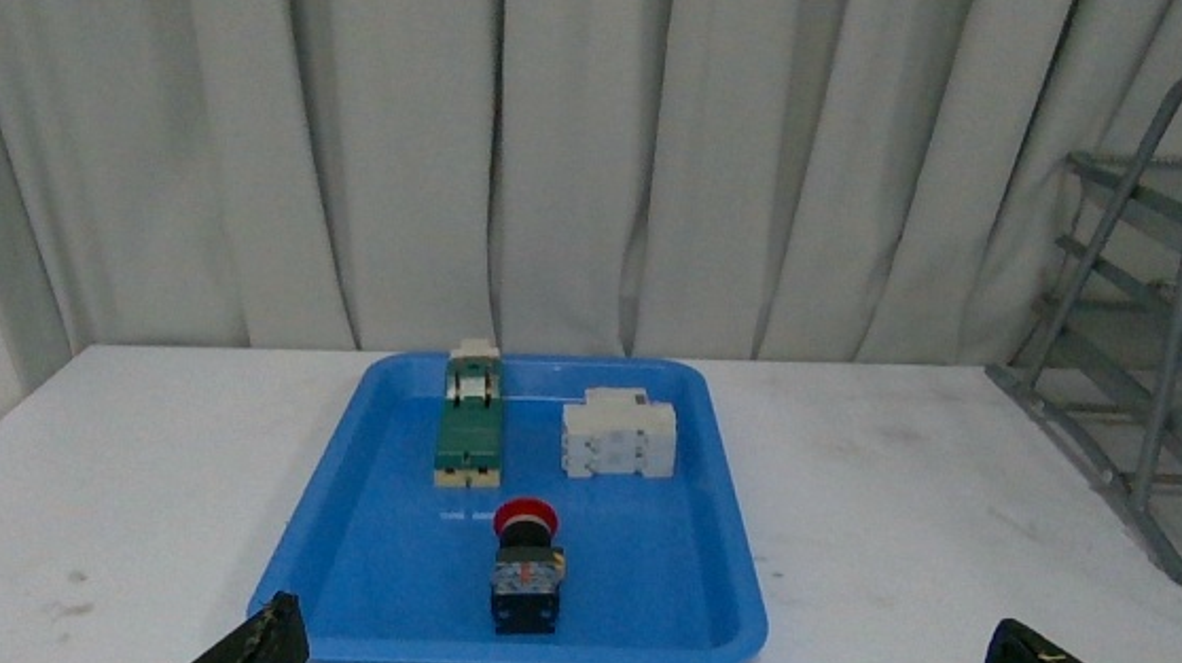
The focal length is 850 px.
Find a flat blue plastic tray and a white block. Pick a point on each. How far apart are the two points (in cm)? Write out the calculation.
Flat blue plastic tray: pixel (511, 657), depth ≈ 41.2 cm
White block: pixel (617, 435), depth ≈ 58.5 cm
Offset in the image plane ≈ 12.6 cm
Depth offset = 58.5 - 41.2 = 17.3 cm
Distance = sqrt(offset in the image plane^2 + depth offset^2) = sqrt(12.6^2 + 17.3^2) = 21.4 cm
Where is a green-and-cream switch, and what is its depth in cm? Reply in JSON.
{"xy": [471, 443], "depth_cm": 57.2}
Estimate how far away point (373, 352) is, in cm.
73.6
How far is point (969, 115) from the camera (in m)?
0.606
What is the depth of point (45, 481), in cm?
57.4
